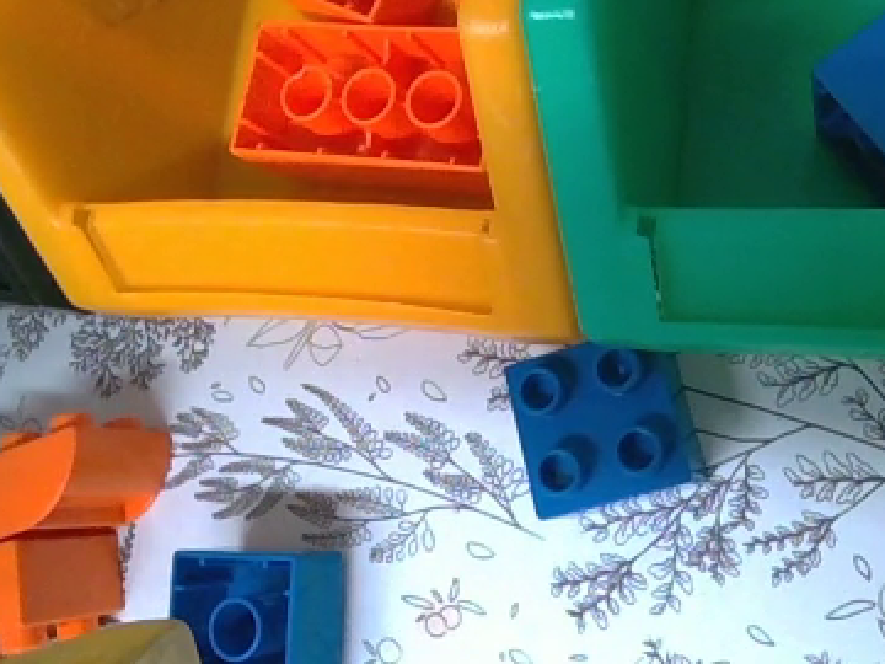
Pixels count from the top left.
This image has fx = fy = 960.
Operator: Would the fingertips go beyond being level with the blue brick located at 261,613 if the gripper moved 6 cm the way it points? Answer yes or no.
Robot: No
Operator: Is the gripper to the left or right of the blue brick located at 261,613 in the image?
Robot: Right
